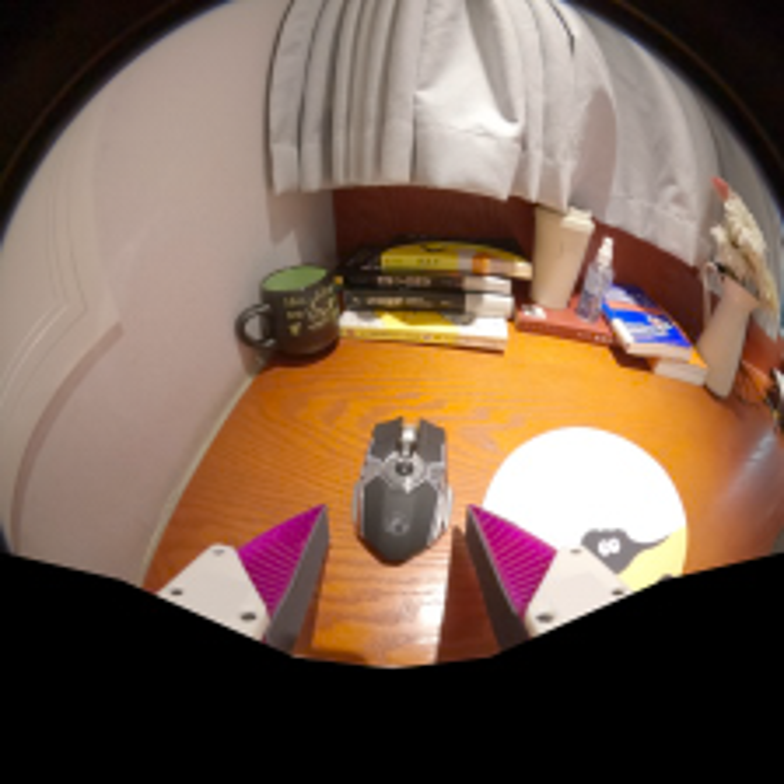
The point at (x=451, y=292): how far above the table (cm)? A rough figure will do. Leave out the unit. 6
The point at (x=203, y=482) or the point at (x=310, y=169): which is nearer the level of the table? point at (x=203, y=482)
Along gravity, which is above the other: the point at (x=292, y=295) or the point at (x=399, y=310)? point at (x=292, y=295)
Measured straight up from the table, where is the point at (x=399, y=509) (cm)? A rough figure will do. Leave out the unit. 3
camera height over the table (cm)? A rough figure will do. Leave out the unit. 22
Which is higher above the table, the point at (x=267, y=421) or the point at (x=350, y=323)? point at (x=350, y=323)
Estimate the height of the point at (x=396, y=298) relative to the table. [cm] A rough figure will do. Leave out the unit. 5
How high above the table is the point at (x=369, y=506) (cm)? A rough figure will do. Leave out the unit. 3
